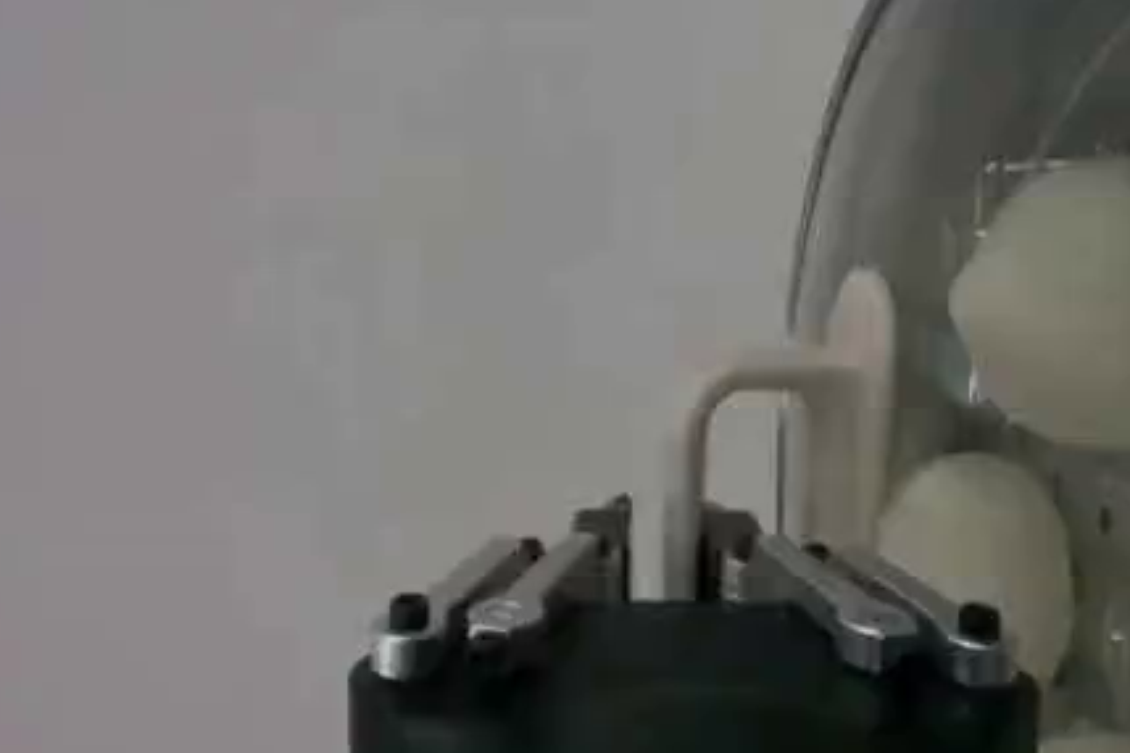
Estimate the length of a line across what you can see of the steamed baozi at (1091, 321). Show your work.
True size ≈ 7.6 cm
Opposite edges: (1091, 156), (1091, 448)
Size in the image = 448 - 156 = 292 px
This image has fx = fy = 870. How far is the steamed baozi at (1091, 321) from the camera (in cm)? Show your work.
Depth = focal length · true size / size in the image = 870 · 7.6 / 292 = 22.6 cm
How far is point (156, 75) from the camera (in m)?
0.488
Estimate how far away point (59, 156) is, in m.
0.492
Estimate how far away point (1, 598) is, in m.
0.533
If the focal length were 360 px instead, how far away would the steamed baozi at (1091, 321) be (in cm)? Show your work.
Depth = focal length · true size / size in the image = 360 · 7.6 / 292 = 9.4 cm
